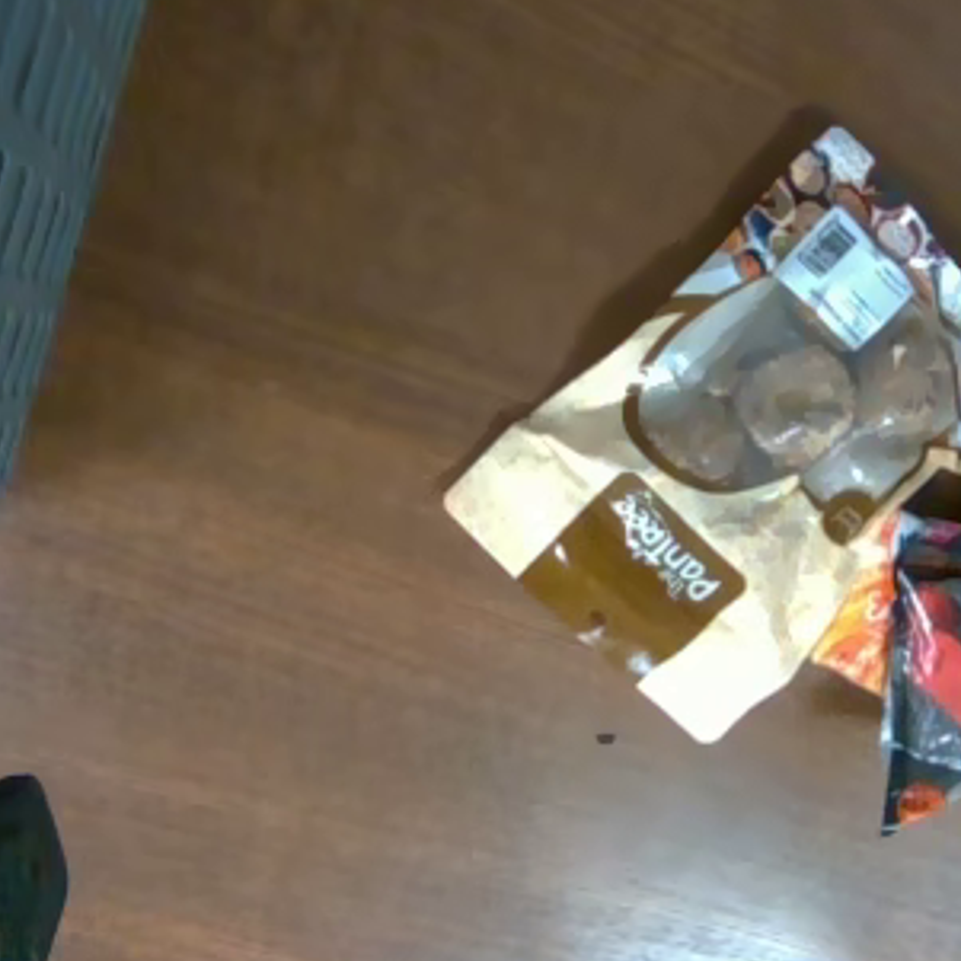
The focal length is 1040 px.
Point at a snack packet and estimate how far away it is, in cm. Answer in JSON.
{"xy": [678, 502], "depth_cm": 41.7}
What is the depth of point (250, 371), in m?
0.409
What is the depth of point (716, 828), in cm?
46.8
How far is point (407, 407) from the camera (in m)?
0.423
